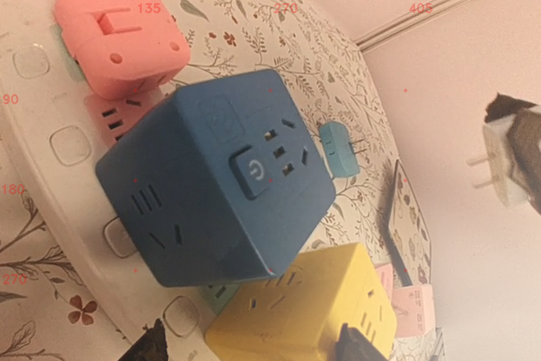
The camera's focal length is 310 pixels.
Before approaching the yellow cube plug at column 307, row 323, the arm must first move 1.9 centimeters right and 0.3 centimeters up.
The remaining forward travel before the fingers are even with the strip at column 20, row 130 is 2.7 centimeters.
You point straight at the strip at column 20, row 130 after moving 8.5 centimeters left and 6.8 centimeters up.
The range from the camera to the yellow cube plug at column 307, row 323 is 9.8 centimeters.
